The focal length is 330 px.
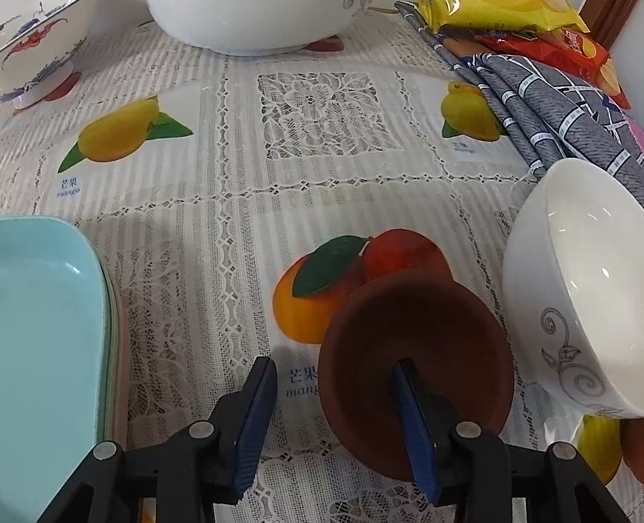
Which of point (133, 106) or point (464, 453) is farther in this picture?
point (133, 106)

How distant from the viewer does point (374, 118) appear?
19.7 centimetres

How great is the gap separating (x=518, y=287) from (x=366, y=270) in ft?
0.215

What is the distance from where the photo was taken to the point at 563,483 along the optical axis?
1.86 inches

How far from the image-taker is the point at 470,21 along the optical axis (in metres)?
0.247

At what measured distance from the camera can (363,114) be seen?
0.198 meters

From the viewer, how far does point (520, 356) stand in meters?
0.136

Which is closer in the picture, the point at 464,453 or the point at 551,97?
the point at 464,453

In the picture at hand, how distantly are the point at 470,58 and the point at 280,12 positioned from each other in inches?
7.05

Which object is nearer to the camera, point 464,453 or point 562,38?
point 464,453

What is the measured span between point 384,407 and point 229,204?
0.114 m

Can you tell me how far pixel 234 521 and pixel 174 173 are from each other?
0.164 meters

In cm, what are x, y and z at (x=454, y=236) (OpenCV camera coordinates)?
(6.8, -1.4, 16.2)

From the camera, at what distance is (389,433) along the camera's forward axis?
98 millimetres

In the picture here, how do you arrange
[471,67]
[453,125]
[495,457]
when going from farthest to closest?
[471,67]
[453,125]
[495,457]

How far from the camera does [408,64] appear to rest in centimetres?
24.5

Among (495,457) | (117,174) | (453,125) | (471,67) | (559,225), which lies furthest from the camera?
(471,67)

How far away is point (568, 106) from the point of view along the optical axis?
161mm

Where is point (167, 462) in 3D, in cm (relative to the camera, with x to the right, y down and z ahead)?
(-3.6, 4.5, 6.0)

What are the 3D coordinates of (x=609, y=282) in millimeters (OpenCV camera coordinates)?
(158, 8, 133)

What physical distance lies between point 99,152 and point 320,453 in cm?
19.9

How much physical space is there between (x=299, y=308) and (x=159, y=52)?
0.861 feet

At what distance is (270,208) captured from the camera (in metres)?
0.157
